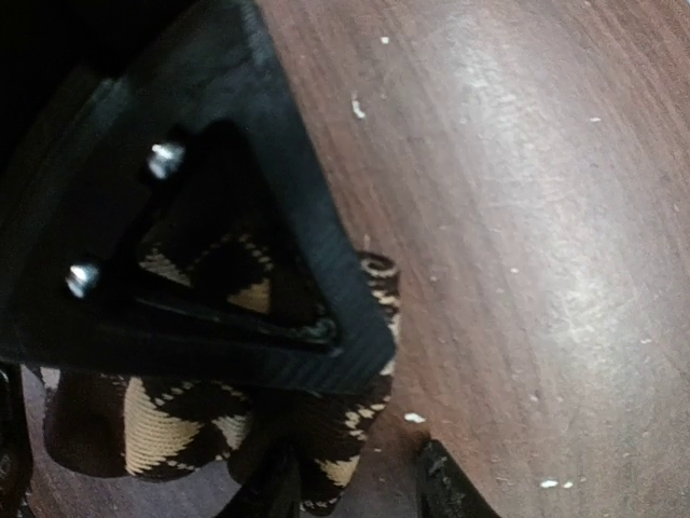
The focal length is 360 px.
does the spot at (580, 489) exceed 200 millimeters in distance from the camera Answer: No.
Along the viewing direction, how far away is the spot at (435, 431)? No need to be exact. Answer: Roughly 94 millimeters from the viewpoint.
Let me know whether the spot at (512, 441) is farther from the camera than 200 millimeters. Answer: No.
